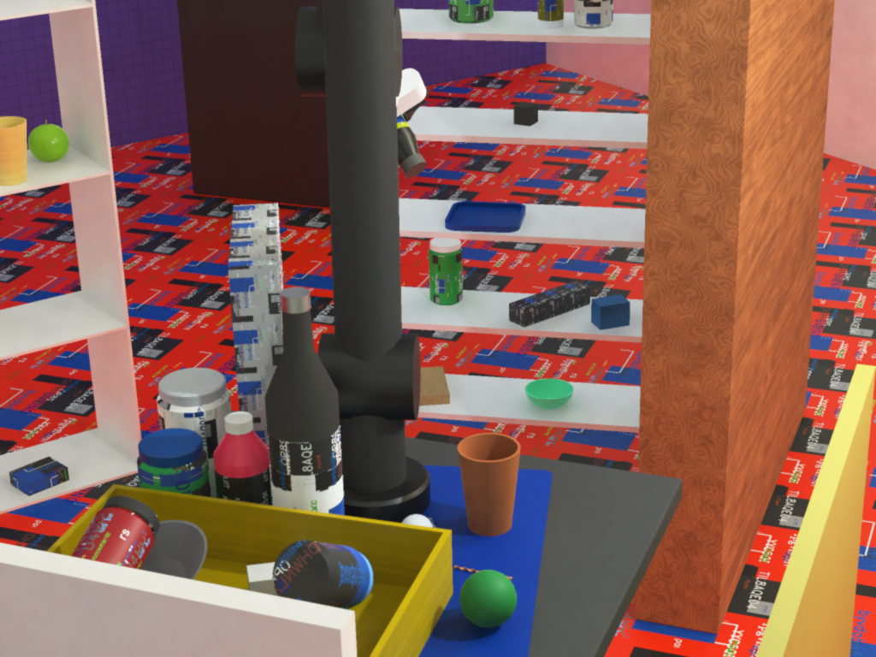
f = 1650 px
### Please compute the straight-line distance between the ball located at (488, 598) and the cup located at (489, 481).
Roughly 0.19 m.

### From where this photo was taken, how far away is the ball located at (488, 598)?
Maybe 1.61 m.

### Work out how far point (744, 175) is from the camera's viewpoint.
Approximately 2.42 m.

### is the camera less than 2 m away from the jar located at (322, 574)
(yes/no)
Yes

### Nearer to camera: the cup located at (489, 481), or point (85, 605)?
Point (85, 605), it seems.

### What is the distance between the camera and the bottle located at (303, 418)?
Roughly 1.68 m from the viewpoint.

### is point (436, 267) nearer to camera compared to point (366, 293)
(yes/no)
No

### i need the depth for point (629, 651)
2.67 m or so.

